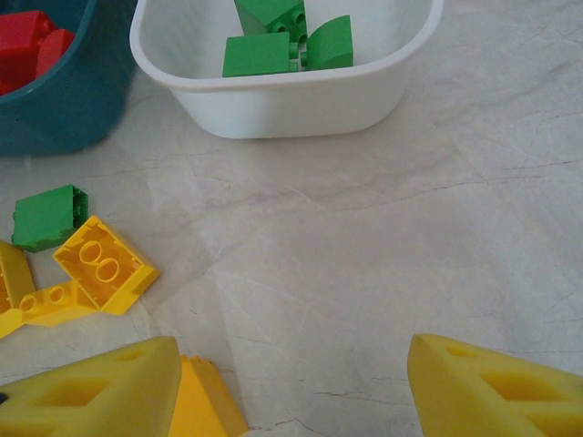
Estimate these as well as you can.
Query: If the arm carries something sideways from the red lego seen at (56, 45) to the green brick seen at (256, 55), which direction does it move across the picture, left or right?
Result: right
Query: If you numbered the red lego seen at (56, 45) and the green brick seen at (256, 55) from right to left, which would get number 1: the green brick seen at (256, 55) or the red lego seen at (56, 45)?
Result: the green brick
